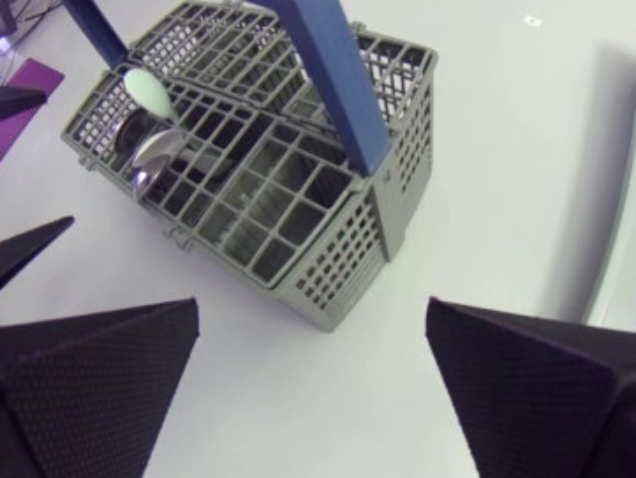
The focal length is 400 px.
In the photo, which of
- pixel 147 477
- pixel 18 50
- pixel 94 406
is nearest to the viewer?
pixel 94 406

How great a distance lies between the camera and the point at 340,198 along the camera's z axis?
16.1 centimetres

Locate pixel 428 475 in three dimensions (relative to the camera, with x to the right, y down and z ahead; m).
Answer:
(0.068, 0.148, 0.212)

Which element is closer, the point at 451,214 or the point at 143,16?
the point at 451,214

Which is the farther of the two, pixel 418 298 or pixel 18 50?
pixel 18 50

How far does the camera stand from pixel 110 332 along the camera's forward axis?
2.50 inches

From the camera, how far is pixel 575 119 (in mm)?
275

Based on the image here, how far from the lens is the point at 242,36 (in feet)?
0.733

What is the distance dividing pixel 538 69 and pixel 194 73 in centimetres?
29.4

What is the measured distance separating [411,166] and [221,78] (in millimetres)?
119

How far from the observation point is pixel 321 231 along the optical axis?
0.161 meters

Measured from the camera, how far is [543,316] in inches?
9.09

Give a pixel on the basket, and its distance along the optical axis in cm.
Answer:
(351, 261), 20.8 cm

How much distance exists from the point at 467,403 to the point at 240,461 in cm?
21.5

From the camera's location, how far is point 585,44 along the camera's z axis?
0.985ft

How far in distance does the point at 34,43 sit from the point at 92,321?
916 mm

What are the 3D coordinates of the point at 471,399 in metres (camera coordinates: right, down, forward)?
(0.035, 0.037, 0.082)

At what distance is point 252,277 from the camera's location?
0.160 m
